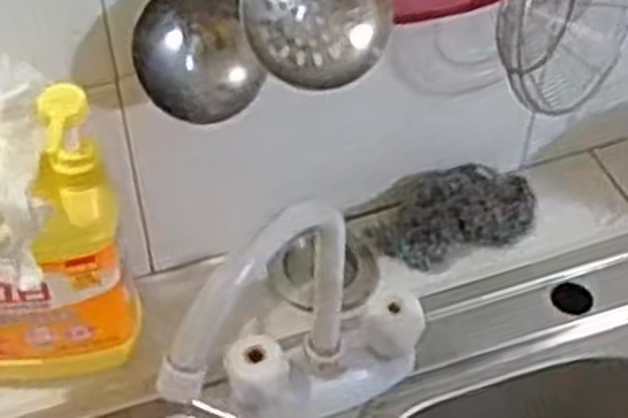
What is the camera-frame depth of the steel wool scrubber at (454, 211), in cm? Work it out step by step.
Edge pixels: (373, 243), (533, 189)
True size parallel to the image plane ~ 13.6 cm
Apparent size = sqrt((533 - 373)**2 + (243 - 189)**2) = 169 px
Focal length ~ 1000 px
Distance from the camera = focal length * true size / apparent size = 1000 * 13.6 / 169 = 80.5 cm
